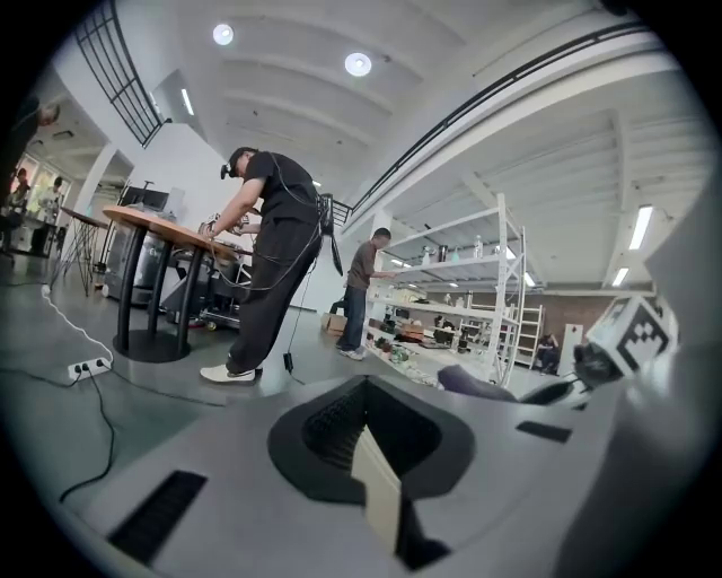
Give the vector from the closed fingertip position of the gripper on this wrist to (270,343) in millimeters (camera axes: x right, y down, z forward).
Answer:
(-512, 230, 720)

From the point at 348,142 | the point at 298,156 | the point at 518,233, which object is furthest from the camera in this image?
the point at 298,156

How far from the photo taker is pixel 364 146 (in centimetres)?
441.2

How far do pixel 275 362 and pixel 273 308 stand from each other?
665 mm

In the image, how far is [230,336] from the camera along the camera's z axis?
1.392 m

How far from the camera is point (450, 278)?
6.329 ft

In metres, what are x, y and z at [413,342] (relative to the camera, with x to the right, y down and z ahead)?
(0.545, 0.564, 1.784)

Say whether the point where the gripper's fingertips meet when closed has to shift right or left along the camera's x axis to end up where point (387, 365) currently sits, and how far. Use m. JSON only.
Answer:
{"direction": "right", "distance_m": 0.259}

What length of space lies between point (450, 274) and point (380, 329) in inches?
44.21

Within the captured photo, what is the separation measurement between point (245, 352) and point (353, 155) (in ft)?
20.981

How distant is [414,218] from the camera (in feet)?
10.706

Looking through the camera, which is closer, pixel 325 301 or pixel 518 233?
pixel 518 233

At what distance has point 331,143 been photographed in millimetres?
4477

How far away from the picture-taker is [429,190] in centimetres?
213.5

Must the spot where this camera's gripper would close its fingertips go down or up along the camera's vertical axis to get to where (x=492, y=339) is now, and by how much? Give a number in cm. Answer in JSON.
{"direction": "down", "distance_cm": 27.2}

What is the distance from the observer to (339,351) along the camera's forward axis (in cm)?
194.8

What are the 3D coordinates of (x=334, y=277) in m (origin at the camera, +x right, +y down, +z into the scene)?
(-1.021, -0.494, 5.874)

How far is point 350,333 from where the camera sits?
2018 millimetres

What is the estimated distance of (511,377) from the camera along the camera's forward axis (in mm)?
2760

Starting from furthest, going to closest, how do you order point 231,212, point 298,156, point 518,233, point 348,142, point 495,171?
point 298,156 → point 348,142 → point 495,171 → point 518,233 → point 231,212

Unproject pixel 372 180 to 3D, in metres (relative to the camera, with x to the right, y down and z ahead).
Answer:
(0.293, -3.580, 4.898)

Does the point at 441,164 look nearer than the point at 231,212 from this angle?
No

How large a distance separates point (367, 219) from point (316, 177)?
4.820m

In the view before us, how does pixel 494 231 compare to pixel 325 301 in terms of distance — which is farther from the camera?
pixel 325 301

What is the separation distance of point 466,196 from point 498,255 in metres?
1.804

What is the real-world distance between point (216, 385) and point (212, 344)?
616mm

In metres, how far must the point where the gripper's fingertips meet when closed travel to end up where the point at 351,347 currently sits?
1.994
